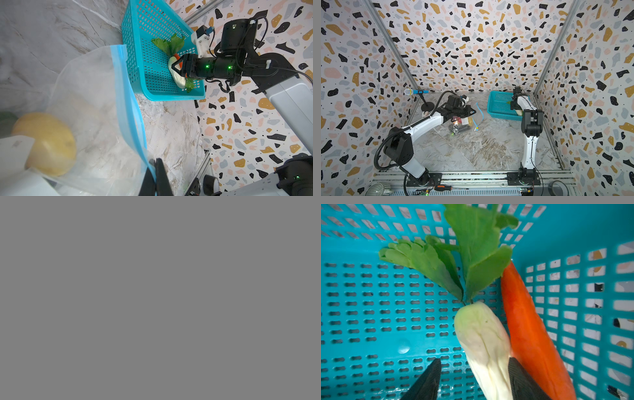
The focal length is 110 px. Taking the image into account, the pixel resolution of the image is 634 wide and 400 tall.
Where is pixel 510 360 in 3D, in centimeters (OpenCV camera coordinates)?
(2.9, 4.5, 9.0)

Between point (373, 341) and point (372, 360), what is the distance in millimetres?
20

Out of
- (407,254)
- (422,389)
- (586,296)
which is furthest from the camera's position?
(407,254)

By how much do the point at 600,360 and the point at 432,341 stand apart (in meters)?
0.153

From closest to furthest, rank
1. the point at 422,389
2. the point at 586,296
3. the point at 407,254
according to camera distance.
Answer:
the point at 422,389, the point at 586,296, the point at 407,254

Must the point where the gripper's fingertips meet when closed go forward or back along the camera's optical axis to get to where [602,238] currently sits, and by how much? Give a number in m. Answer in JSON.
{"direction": "back", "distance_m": 0.017}

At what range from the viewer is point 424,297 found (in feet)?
0.419

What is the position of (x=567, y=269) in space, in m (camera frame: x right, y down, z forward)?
(0.083, -0.026, 0.099)

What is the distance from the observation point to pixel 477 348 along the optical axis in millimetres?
101

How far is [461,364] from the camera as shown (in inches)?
5.58

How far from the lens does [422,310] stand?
0.421ft

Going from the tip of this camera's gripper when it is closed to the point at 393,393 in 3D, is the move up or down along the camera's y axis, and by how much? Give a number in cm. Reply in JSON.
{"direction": "down", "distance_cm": 5.2}

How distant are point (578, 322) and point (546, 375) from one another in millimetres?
50

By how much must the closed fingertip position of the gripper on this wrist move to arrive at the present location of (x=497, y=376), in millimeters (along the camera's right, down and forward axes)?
(21, 15, 7)

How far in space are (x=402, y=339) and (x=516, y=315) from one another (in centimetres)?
12.9

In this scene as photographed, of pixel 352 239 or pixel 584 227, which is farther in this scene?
pixel 352 239

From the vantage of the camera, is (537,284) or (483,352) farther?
(537,284)

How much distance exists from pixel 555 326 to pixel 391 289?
0.177 m

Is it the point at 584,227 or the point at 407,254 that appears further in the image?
the point at 407,254

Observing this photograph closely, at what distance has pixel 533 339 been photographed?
96 millimetres

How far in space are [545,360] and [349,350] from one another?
195mm

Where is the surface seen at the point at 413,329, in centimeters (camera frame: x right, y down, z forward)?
(-7.2, 3.1, 13.0)

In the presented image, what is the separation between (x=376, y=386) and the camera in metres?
0.125

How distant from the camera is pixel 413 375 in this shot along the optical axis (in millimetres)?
131

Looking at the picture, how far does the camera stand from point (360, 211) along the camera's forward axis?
0.268ft

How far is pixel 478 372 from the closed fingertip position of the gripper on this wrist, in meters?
0.018

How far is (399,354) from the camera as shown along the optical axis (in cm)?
12.7
